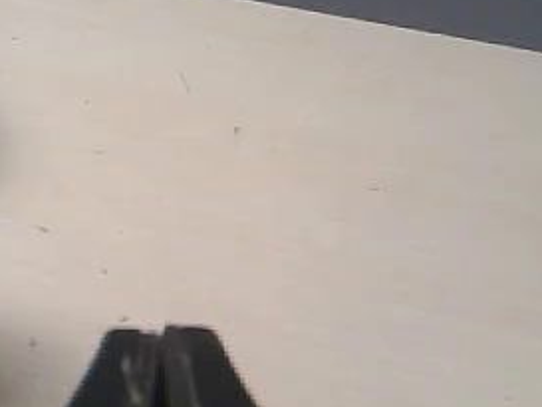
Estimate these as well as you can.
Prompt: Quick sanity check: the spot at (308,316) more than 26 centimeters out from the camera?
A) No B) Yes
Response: B)

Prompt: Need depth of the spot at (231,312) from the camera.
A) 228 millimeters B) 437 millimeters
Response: B)

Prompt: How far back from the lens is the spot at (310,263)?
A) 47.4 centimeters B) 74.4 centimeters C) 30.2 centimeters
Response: A)

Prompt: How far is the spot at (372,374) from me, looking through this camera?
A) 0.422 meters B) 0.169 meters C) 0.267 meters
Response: A)

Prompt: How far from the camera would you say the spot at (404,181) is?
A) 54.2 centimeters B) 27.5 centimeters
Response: A)

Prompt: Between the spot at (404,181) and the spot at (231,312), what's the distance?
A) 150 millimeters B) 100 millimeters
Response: A)

